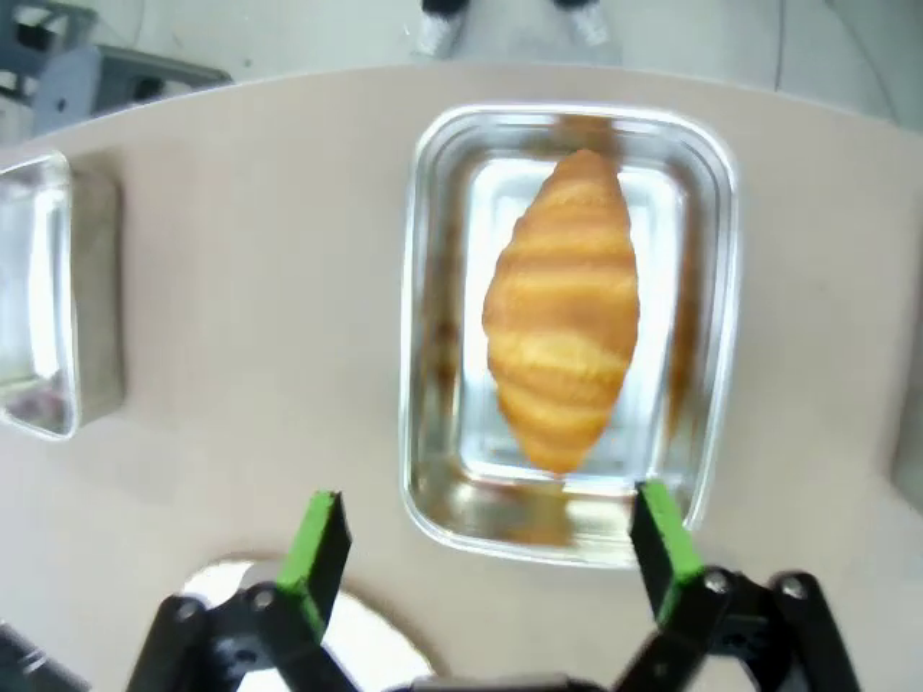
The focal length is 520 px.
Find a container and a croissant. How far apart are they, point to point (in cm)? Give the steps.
Container: pixel (476, 496), depth: about 25.0 cm
Croissant: pixel (563, 309), depth: about 20.1 cm
Gap across the image: about 9.3 cm
Depth gap = 25.0 - 20.1 = 4.9 cm
Straight-line distance = sqrt(gap across the image^2 + depth gap^2) = sqrt(9.3^2 + 4.9^2) = 10.5 cm
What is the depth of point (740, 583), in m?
0.09
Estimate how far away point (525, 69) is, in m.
0.23
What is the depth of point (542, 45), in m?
0.97
